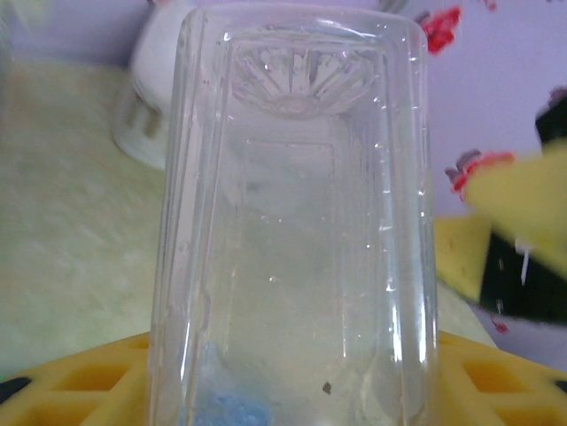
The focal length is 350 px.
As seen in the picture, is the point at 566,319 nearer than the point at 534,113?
Yes

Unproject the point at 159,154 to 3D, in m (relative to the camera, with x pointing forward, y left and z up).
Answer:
(0.376, 0.135, 0.062)

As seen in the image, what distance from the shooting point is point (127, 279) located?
1.032 ft

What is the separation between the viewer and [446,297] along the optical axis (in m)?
0.602

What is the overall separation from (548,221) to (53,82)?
18.10 inches

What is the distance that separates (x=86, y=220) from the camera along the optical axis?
32.2 cm

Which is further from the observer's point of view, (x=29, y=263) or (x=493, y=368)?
(x=29, y=263)

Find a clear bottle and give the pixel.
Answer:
(292, 231)

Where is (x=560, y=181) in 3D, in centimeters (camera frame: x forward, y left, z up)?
(10.8, -8.6, 1.0)

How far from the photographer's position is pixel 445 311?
0.578 meters

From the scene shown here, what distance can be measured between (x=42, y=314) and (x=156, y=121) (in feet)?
0.634

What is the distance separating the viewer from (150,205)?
0.369 m

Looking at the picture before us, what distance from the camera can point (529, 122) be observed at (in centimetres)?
57.8

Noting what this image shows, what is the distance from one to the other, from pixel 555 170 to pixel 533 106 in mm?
588

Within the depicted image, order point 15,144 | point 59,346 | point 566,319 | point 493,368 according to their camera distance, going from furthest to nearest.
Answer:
point 15,144
point 59,346
point 566,319
point 493,368

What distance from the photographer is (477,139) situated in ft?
2.081

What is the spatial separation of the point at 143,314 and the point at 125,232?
8.3 cm

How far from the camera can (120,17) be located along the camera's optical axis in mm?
434
